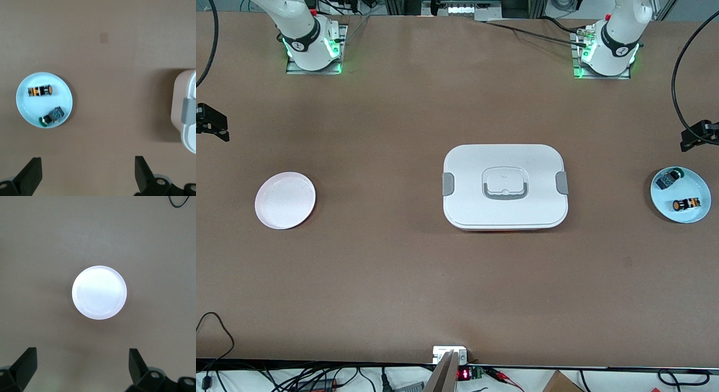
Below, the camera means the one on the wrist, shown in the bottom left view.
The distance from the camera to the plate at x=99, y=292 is 54.9 cm.
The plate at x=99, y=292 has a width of 18.6 cm.
